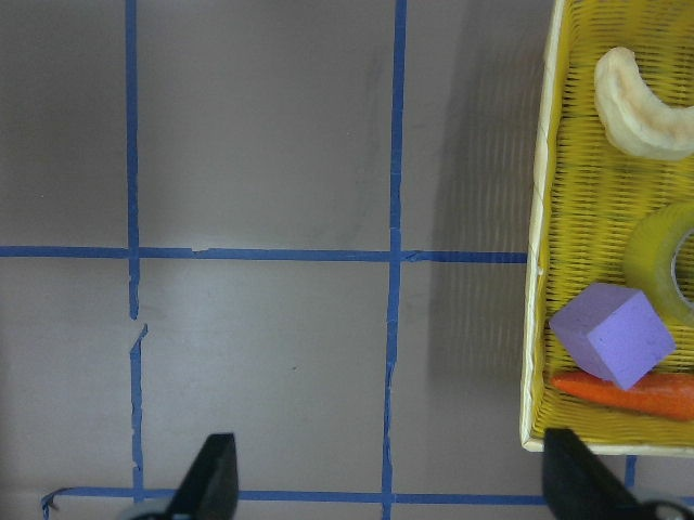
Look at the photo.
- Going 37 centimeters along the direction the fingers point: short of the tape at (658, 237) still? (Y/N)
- N
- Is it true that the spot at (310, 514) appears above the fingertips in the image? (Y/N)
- N.
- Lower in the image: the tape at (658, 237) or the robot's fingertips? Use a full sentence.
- In the image, the robot's fingertips appear lower than the tape at (658, 237).
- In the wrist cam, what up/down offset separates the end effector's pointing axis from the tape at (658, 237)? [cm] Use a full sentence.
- In the tool frame, the up-or-down offset from the tool line to the tape at (658, 237) is 5.0 centimeters up.
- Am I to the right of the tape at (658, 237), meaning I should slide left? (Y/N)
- N
